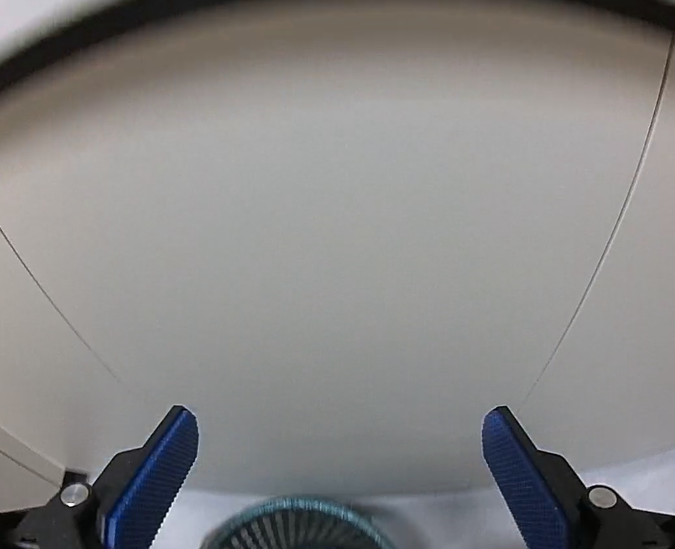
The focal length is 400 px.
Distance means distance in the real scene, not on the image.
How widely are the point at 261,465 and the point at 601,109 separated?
0.526 m

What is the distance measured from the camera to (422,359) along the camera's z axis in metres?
0.291

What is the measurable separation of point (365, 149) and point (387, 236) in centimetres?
5.2

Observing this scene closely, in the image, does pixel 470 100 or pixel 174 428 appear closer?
pixel 174 428

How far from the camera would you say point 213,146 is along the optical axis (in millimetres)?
171

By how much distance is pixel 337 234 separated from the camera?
20.8 centimetres

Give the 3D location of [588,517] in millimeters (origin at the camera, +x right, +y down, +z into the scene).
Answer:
(50, 47, 58)

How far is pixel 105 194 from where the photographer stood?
18.7cm

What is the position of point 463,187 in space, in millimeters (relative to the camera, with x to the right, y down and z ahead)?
(60, -42, 184)

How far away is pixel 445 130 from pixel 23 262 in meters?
0.279

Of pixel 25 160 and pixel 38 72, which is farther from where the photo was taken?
pixel 25 160

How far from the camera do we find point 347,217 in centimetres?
20.0

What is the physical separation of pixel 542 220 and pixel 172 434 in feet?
0.645

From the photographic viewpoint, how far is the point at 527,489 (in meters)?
0.076

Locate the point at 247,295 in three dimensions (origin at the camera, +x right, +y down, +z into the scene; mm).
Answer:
(-55, 12, 243)

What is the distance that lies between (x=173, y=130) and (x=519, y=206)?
0.171 metres

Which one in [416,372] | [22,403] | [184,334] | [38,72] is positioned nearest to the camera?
[38,72]

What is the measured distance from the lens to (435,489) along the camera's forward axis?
0.572 meters

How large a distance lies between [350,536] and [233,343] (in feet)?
1.334

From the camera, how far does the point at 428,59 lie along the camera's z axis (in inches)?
5.56

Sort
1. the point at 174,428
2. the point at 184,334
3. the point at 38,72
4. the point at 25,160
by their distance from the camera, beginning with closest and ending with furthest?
the point at 174,428, the point at 38,72, the point at 25,160, the point at 184,334

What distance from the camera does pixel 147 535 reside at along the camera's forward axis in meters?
0.070
